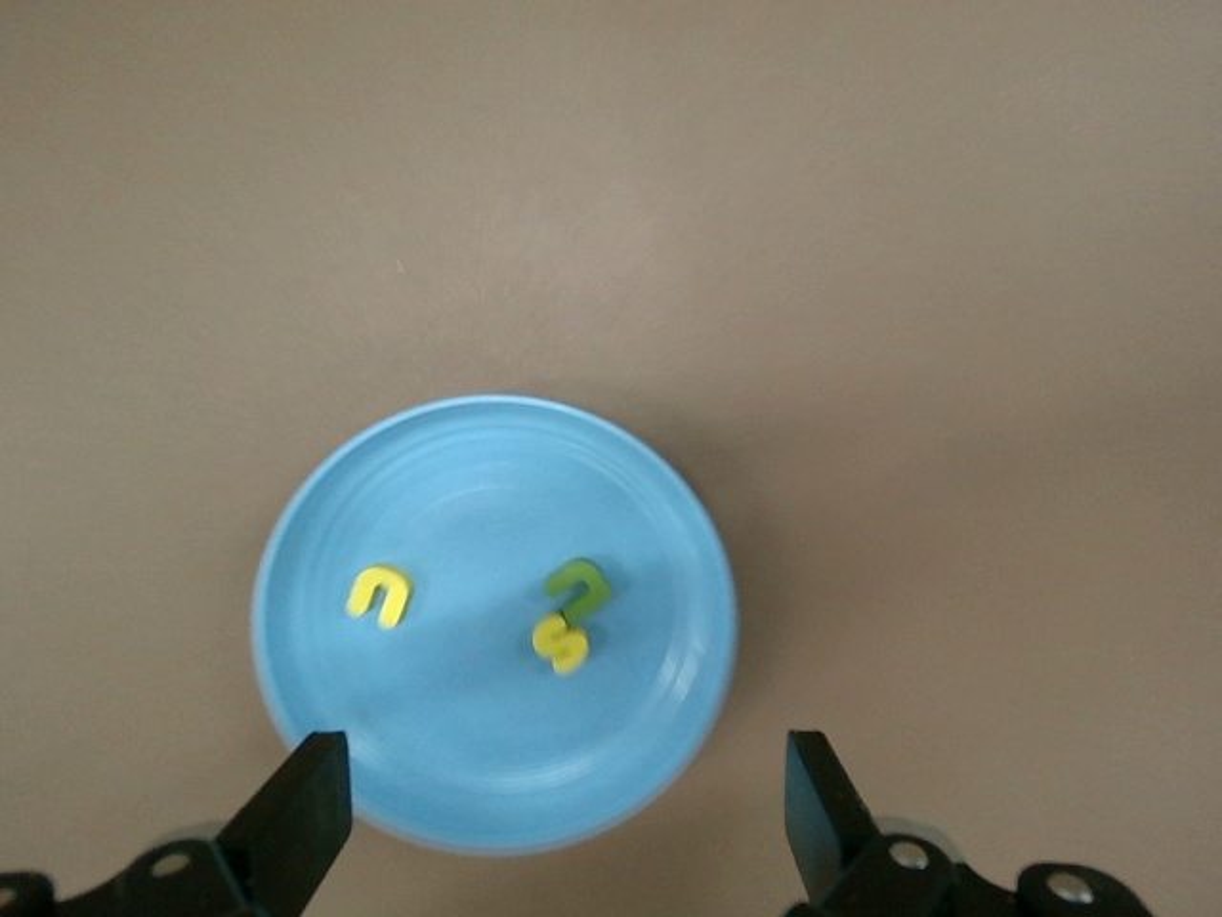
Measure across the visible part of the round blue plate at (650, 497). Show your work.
True size ≈ 19.9 cm
Edges: (329, 459), (665, 787)
Size in pixels = √((665 − 329)² + (787 − 459)²) = 470 px
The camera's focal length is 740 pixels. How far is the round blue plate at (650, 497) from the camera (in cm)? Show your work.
Distance from the camera = focal length × true size ÷ size in pixels = 740 × 19.9 ÷ 470 = 31.3 cm
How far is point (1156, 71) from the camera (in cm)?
32.2
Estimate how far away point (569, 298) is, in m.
0.316
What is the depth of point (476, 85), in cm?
30.2
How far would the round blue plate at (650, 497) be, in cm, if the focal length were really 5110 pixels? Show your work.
Distance from the camera = focal length × true size ÷ size in pixels = 5110 × 19.9 ÷ 470 = 216.4 cm
